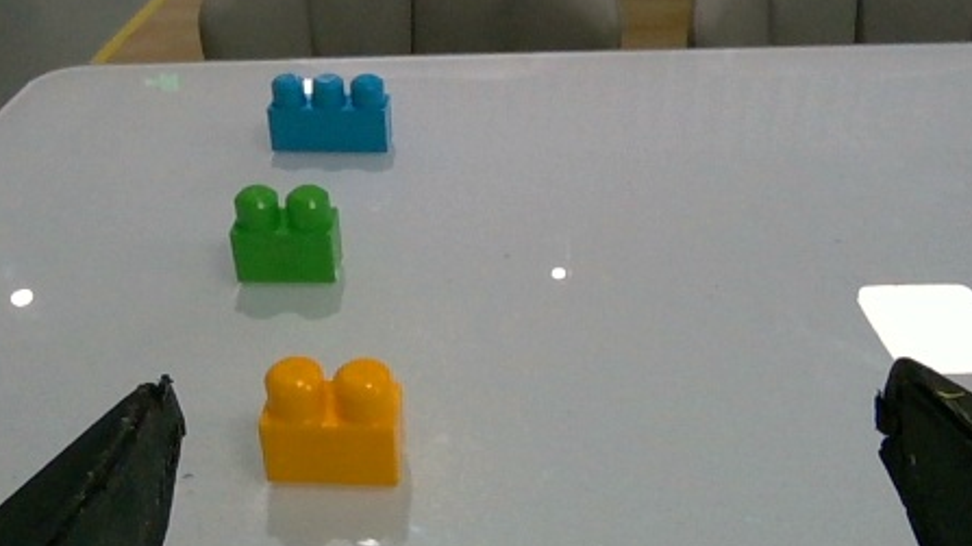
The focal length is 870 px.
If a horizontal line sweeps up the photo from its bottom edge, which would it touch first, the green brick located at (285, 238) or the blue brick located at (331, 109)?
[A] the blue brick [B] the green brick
B
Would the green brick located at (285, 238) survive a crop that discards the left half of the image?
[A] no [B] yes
A
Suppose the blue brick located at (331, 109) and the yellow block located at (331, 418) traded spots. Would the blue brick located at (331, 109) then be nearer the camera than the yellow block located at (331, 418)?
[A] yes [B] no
A
